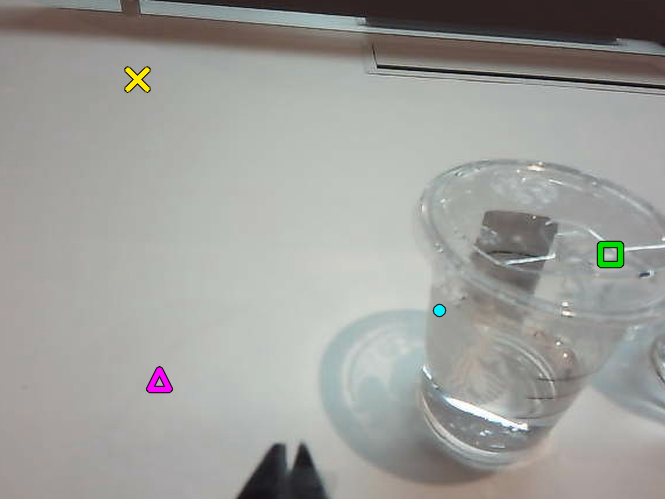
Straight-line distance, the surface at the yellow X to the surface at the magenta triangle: sixteen inches.
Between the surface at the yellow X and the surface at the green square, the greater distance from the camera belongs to the surface at the yellow X.
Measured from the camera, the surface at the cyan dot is eight inches away.
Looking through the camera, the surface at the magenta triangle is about ten inches away.
